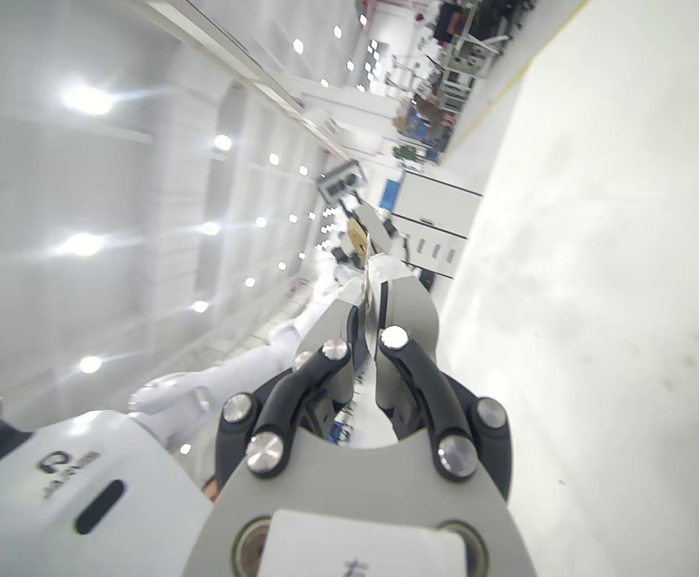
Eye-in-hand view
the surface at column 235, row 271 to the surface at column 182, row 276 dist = 1.2 m
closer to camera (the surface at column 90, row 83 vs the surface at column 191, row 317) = the surface at column 90, row 83
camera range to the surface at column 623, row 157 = 0.2 m
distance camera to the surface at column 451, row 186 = 2.4 m
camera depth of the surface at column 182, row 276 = 4.0 m
